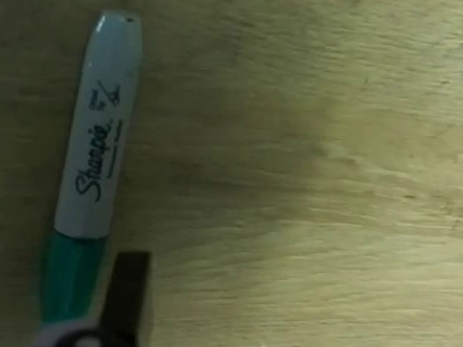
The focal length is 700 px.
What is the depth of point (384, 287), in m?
0.356
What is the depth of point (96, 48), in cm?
24.7
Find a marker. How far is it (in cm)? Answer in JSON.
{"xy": [100, 128], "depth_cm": 25.6}
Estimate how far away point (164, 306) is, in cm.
32.2
